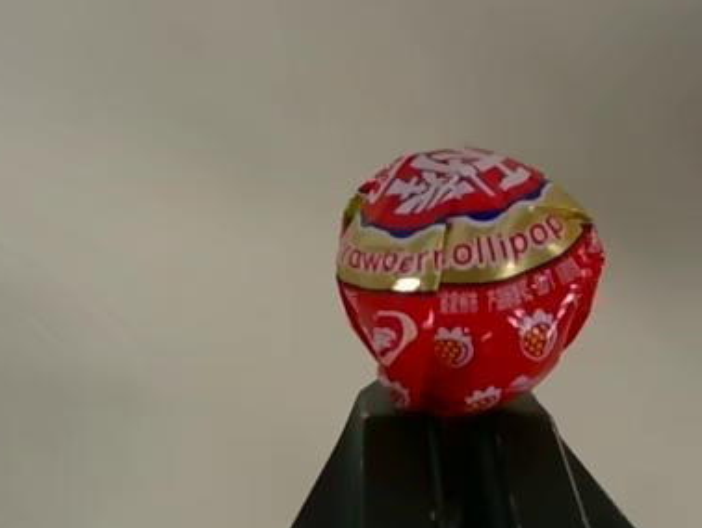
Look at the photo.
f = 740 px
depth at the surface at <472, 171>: 7.9cm
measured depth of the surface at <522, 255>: 7.3cm
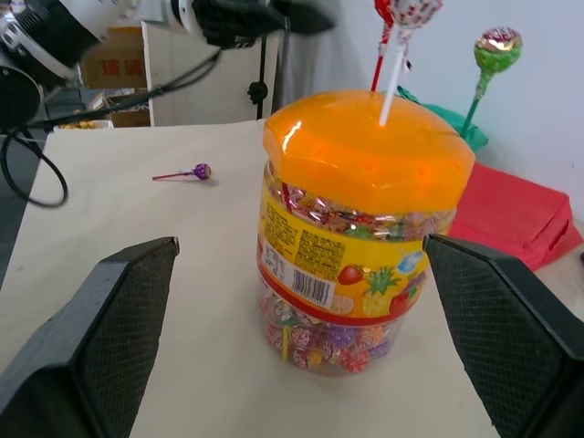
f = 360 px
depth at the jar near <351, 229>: 21.9cm
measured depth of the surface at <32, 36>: 29.2cm
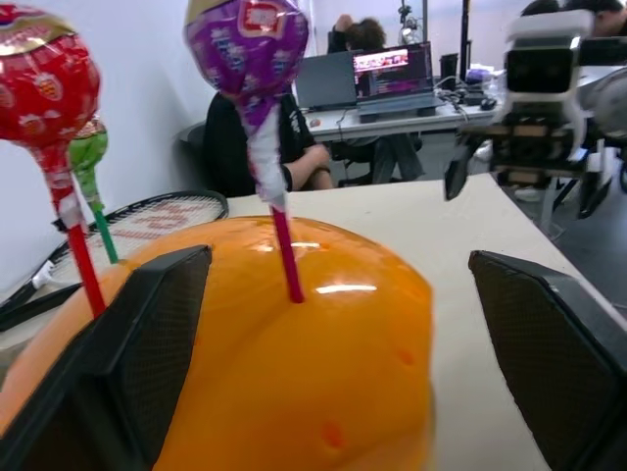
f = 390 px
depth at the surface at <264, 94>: 11.2cm
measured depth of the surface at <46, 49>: 11.9cm
